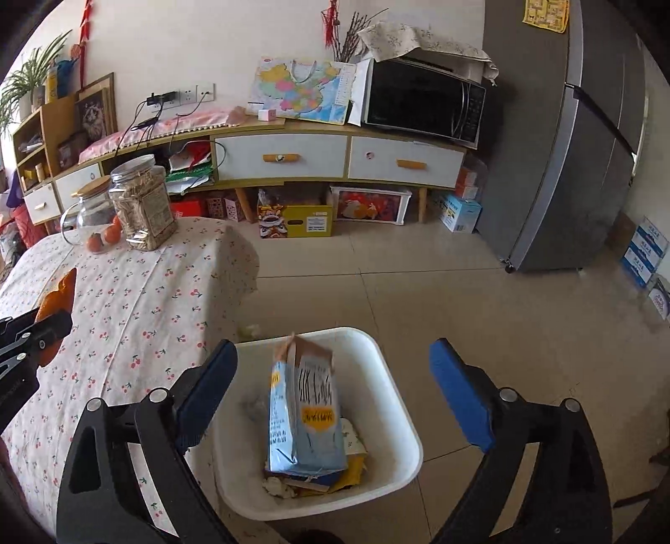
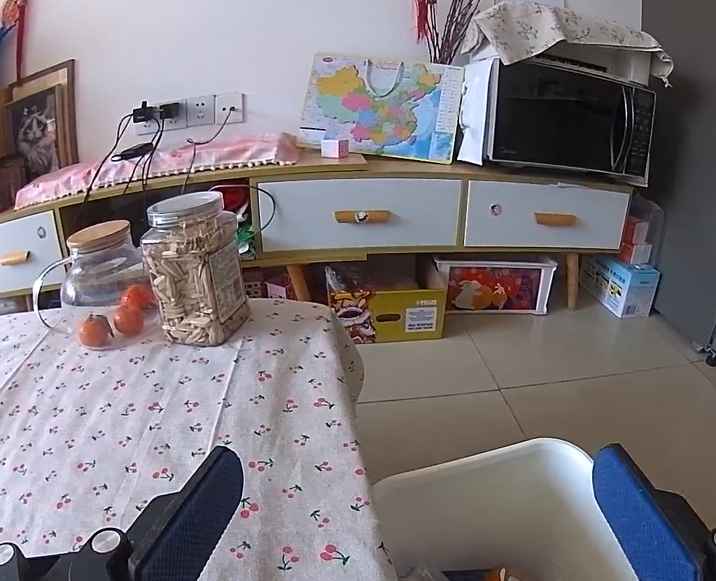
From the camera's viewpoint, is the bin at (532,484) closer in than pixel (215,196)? Yep
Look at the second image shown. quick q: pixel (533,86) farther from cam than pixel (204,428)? Yep
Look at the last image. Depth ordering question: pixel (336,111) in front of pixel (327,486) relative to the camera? Nope
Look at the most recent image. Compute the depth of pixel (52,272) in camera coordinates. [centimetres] 94.5 cm
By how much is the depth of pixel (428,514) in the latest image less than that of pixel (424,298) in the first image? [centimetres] 41.5 cm
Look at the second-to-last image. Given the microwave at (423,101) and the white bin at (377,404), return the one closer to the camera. The white bin
